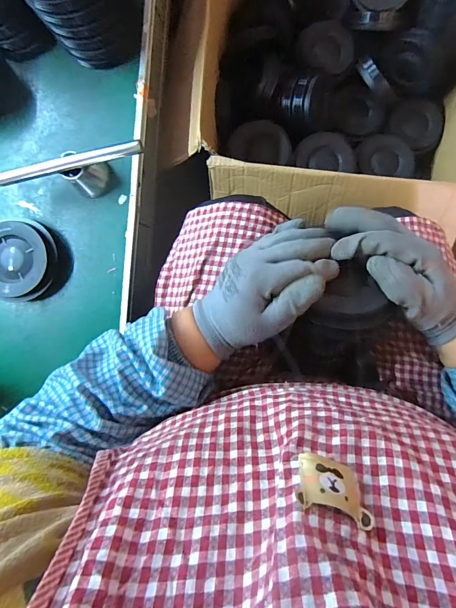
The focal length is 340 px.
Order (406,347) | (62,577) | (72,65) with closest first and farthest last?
1. (62,577)
2. (406,347)
3. (72,65)

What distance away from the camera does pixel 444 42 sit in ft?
1.91

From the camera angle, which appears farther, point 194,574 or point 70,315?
point 70,315

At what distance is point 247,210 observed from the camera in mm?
386

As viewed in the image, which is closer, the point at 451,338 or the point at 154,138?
the point at 451,338

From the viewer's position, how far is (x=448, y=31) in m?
0.56

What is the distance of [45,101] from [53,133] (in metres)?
0.06

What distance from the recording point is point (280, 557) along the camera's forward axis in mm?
172

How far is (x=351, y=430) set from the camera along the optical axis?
0.772ft

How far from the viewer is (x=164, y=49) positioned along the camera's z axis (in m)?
0.63

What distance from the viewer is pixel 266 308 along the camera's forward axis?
0.29 metres

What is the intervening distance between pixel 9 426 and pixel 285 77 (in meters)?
0.65

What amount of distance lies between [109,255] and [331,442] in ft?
1.33

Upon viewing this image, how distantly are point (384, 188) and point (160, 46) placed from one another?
485mm

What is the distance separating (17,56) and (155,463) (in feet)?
2.02

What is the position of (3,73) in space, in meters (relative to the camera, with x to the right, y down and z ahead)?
(-0.340, -0.351, 0.515)

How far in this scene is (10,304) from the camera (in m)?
0.53

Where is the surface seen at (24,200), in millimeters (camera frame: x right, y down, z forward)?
(-309, -160, 531)

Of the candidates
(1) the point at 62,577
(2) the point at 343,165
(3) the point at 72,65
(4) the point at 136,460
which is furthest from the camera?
(2) the point at 343,165

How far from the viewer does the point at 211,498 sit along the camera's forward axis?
0.22 m

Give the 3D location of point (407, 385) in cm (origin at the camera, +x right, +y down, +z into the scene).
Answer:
(20.0, 8.9, 37.5)

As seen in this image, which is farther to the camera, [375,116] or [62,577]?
[375,116]

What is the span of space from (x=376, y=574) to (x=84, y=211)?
52.1 cm
